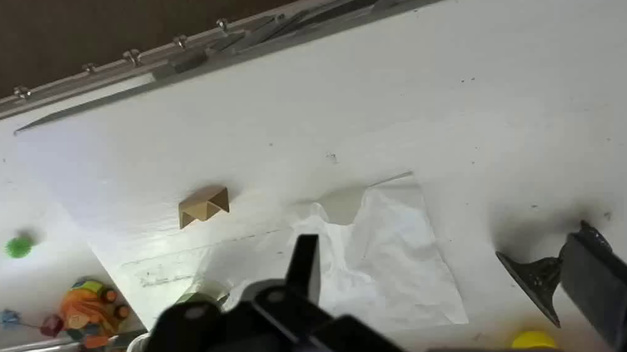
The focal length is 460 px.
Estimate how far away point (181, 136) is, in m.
0.466
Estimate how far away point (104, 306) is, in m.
0.756
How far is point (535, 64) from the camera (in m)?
0.396
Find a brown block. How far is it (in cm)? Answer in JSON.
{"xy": [199, 207], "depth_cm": 48.3}
